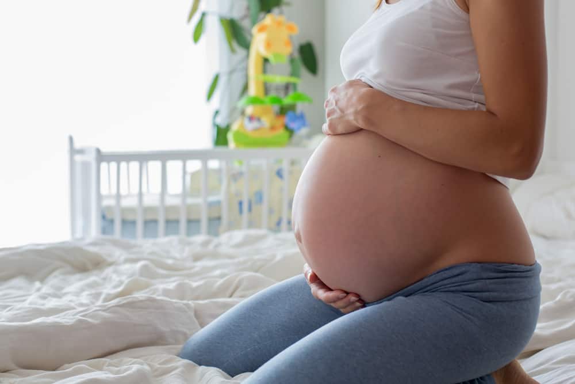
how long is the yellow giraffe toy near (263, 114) 0.4 m
